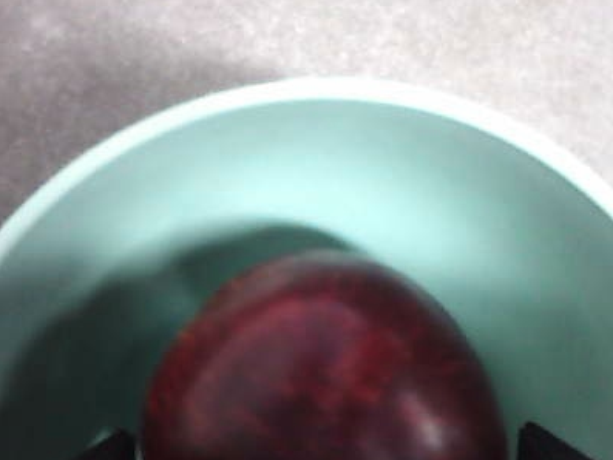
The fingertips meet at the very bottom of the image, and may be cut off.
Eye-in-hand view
Query: If I want the fingers aimed exactly at the plum near x=326, y=440, how do I shift them without going forward in inches?
Result: 0.1 inches to the left, 0.6 inches up
Query: camera to the plum near x=326, y=440 distance pls
[inches]
Result: 3.8 inches
